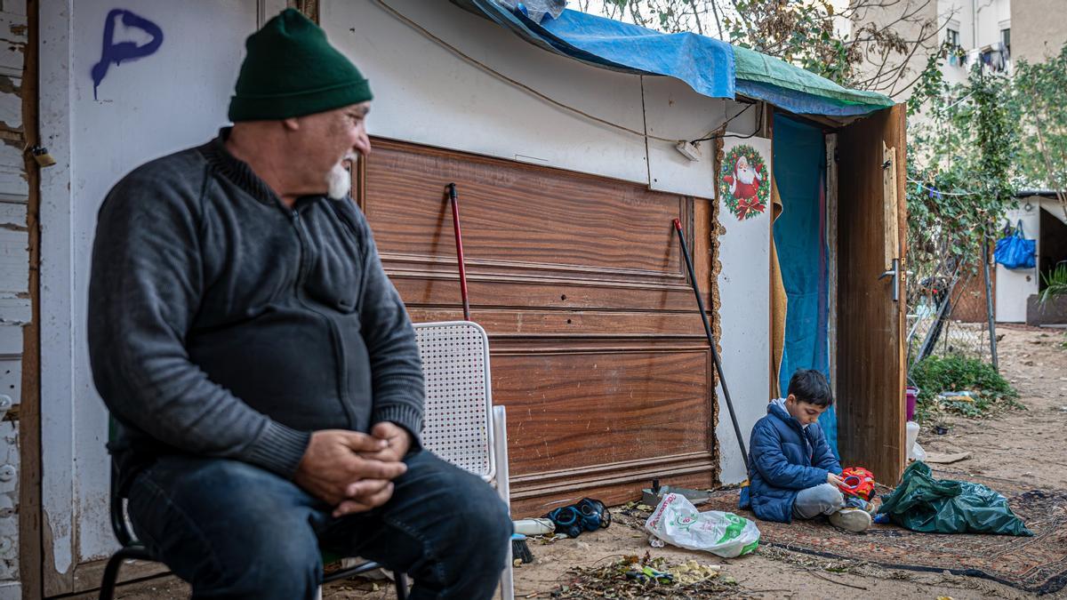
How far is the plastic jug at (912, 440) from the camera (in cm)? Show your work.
Endpoints: (914, 421), (915, 460)
True size ~ 27.2 cm
Size in the image = sqrt((915 - 914)**2 + (460 - 421)**2) = 39 px
Focal length ~ 800 px
Distance = focal length * true size / size in the image = 800 * 27.2 / 39 = 557.9 cm
